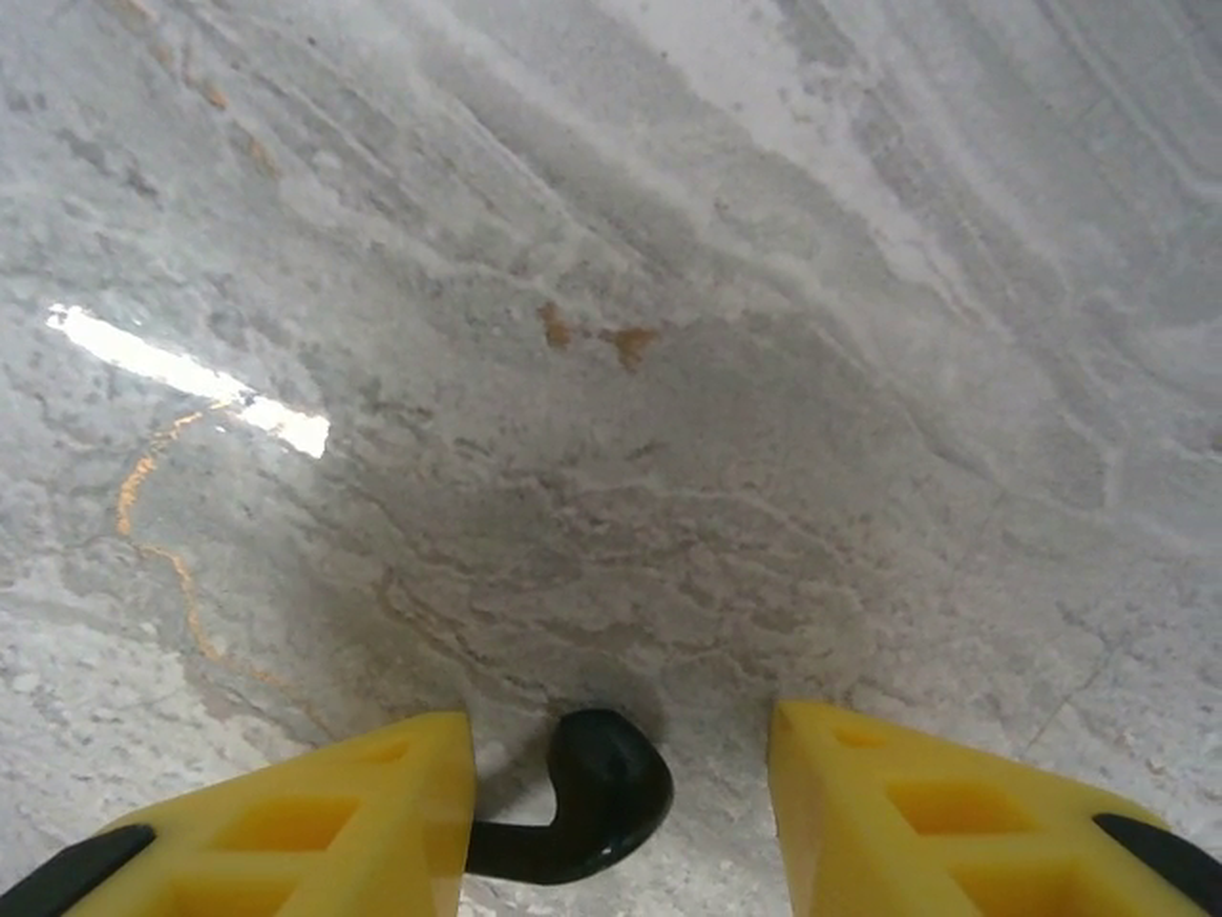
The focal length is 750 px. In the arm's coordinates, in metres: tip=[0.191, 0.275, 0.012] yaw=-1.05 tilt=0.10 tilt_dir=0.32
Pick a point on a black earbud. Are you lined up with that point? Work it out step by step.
Black earbud: at (613, 784)
Spot straight below the gripper: (621, 741)
Offset right in the image ≈ -0.002 m
Offset up in the image ≈ -0.001 m
Image right, in the arm's axes = (cos(yaw), sin(yaw)) = (cos(-1.05), sin(-1.05)) = (0.498, -0.867)
Image up, in the arm's axes = (-sin(yaw), cos(yaw)) = (0.867, 0.498)
Move = offset right × image right + offset up × image up = -0.002 × (0.498, -0.867) + (-0.001) × (0.867, 0.498) = (-0.002, 0.001) m
New position = tip + move = (0.191, 0.275) + (-0.002, 0.001) = (0.189, 0.276) m
Distance to move = √((-0.002)² + 0.001²) = 0.002 m
Lined up (within 0.02 m)? 0.002 < 0.02, so yes
